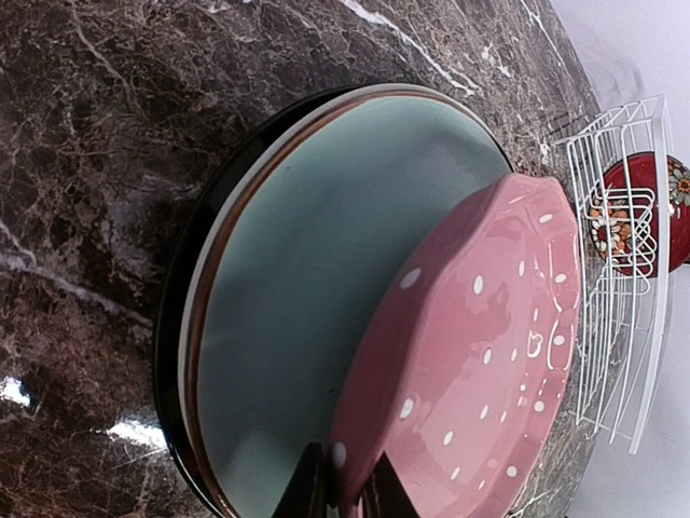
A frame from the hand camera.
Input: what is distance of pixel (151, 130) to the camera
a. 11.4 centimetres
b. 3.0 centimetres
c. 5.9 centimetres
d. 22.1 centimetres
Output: a
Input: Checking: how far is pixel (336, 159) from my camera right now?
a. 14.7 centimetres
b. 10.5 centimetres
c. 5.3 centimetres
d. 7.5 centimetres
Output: b
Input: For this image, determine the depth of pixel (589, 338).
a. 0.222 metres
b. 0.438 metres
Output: b
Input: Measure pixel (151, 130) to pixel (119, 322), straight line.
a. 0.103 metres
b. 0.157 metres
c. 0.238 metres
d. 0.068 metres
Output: d
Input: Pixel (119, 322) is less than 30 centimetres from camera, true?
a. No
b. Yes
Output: b
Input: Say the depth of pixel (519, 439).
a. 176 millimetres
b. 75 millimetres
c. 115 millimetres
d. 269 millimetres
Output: a
